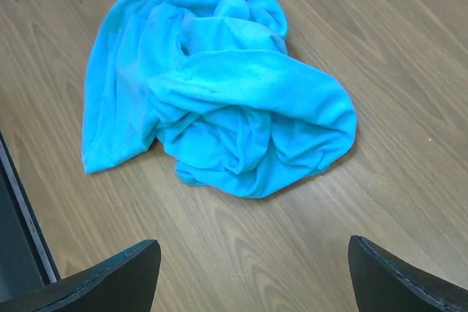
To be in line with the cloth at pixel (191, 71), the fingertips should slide 0.054 m to the left.
